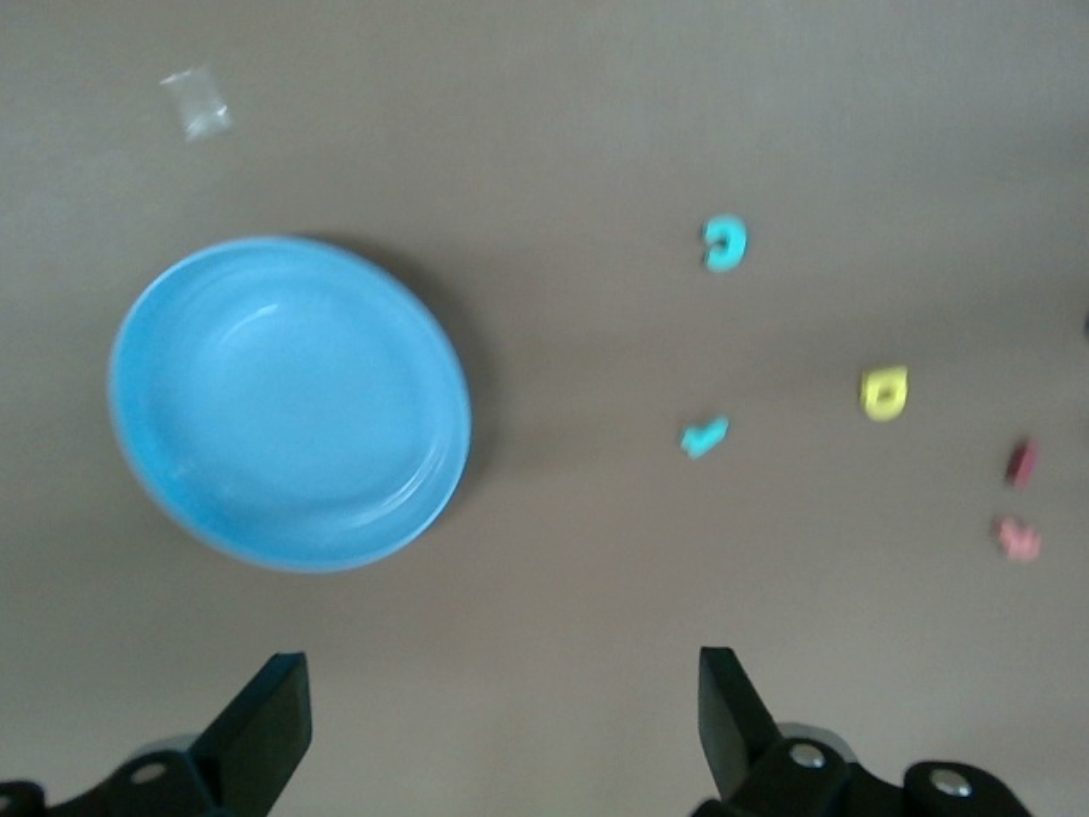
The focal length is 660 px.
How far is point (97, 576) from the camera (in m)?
0.432
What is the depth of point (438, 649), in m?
0.460
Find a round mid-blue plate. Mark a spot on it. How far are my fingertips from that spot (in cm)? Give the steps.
Where the fingertips would meet: pixel (508, 665), depth ≈ 16.4 cm
Round mid-blue plate: pixel (288, 404), depth ≈ 38.9 cm
Forward = object depth - fingertip depth = 38.9 - 16.4 = 22.5 cm
Right of the fingertips ≈ -14.4 cm
Down from the fingertips ≈ -6.9 cm
Distance = √(forward² + right² + down²) = √(22.5² + (-14.4)² + (-6.9)²) = 27.6 cm
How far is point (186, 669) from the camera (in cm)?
46.1
